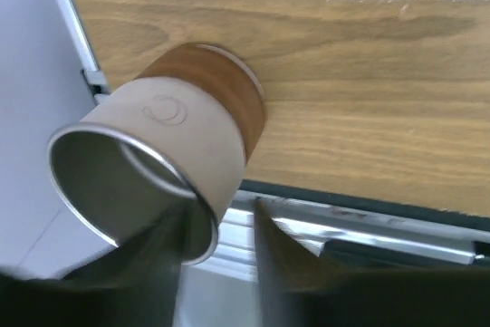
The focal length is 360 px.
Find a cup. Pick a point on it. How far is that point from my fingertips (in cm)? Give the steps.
Where the fingertips would meet: at (219, 205), depth ≈ 14.9 cm
Cup: at (172, 138), depth ≈ 12.2 cm
Ahead = object depth - fingertip depth = 12.2 - 14.9 = -2.7 cm
Right of the fingertips ≈ -1.5 cm
Down from the fingertips ≈ -2.7 cm
Total distance = √(ahead² + right² + down²) = √((-2.7)² + (-1.5)² + (-2.7)²) = 4.1 cm
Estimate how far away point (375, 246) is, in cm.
23.5
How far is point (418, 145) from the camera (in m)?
0.172
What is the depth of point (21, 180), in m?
0.234
